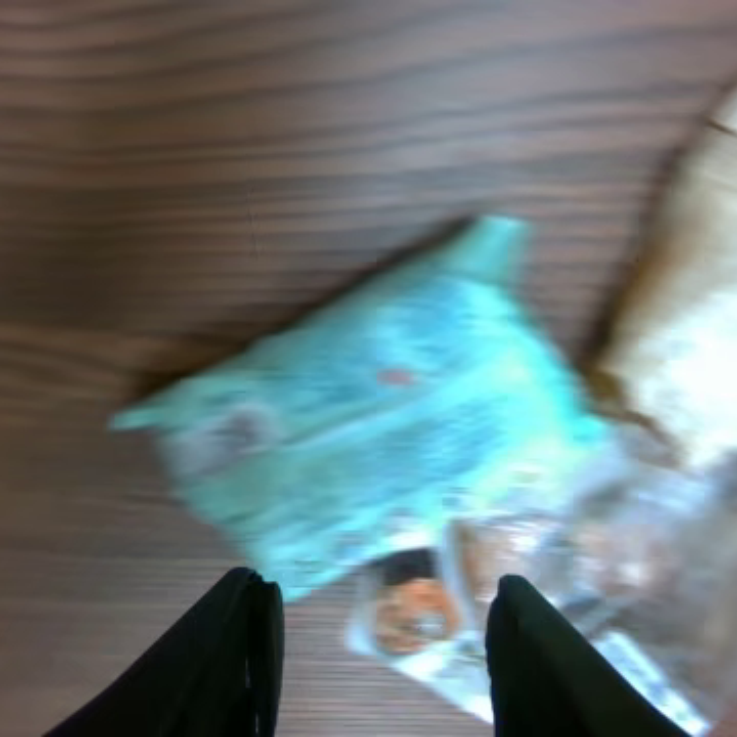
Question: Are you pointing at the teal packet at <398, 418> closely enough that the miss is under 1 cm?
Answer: No

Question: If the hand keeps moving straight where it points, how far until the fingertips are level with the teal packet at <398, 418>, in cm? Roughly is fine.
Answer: 9 cm

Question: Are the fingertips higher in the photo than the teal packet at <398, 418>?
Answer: No

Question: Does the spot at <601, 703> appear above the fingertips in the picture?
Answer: No

